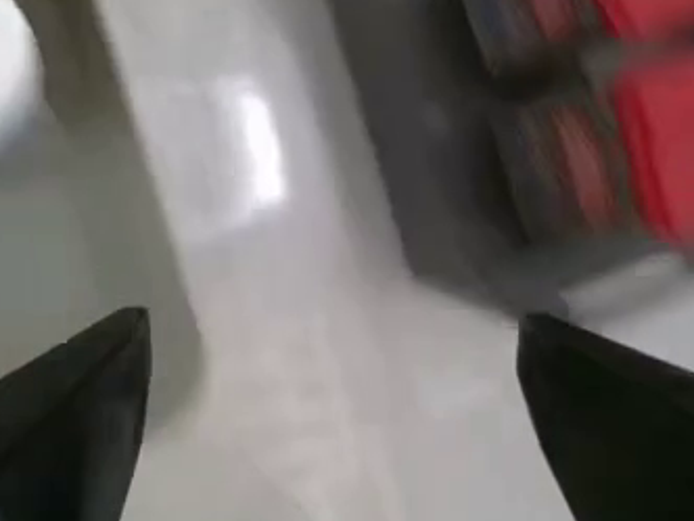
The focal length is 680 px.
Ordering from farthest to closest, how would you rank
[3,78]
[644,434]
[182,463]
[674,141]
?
[182,463]
[674,141]
[3,78]
[644,434]

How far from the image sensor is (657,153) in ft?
0.841

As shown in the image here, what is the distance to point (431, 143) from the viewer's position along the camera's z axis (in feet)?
1.058

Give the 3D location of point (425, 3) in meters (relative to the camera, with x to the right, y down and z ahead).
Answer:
(0.036, -0.121, 0.316)

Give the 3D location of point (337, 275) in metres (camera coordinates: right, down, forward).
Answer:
(-0.005, 0.006, 0.307)

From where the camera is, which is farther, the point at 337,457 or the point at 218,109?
the point at 337,457

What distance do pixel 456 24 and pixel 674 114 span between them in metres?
0.111

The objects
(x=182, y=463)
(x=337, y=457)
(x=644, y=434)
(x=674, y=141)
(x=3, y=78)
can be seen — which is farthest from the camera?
(x=337, y=457)

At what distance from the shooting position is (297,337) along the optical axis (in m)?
0.302

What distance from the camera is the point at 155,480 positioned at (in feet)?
0.921

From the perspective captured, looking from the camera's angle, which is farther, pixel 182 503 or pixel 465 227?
pixel 465 227

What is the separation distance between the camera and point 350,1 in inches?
11.87

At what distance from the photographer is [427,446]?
1.081 ft

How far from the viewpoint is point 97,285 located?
26.6cm

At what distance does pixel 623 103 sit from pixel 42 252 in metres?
0.228

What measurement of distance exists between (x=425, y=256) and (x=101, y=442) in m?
0.253

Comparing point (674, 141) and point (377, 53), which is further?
point (377, 53)

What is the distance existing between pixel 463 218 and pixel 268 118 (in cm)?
10.6

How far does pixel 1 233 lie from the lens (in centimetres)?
25.0

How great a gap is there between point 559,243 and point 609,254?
2.7 cm

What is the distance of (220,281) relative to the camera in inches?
11.29

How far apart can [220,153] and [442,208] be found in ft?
0.359

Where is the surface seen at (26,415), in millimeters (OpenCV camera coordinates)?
(-32, 16, 66)
